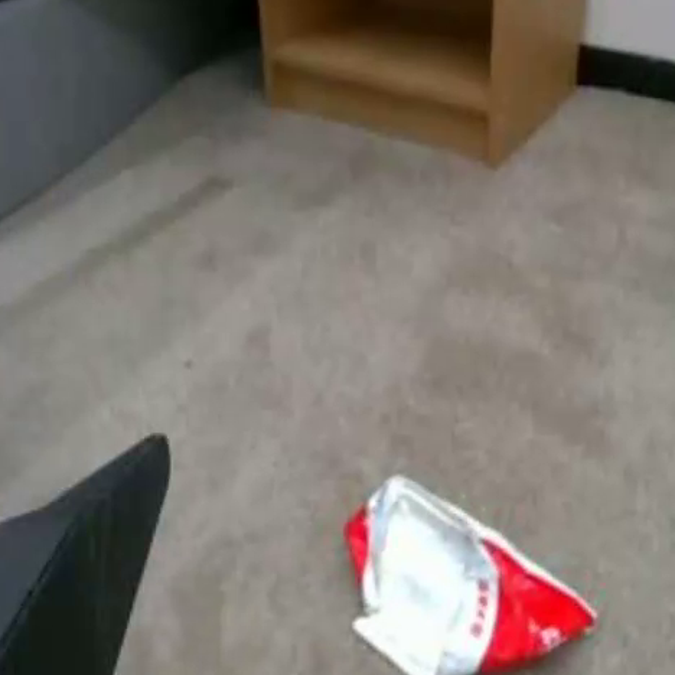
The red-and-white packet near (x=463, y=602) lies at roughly 42.5 centimetres from the camera.
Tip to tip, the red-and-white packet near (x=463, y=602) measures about 13.6 centimetres.
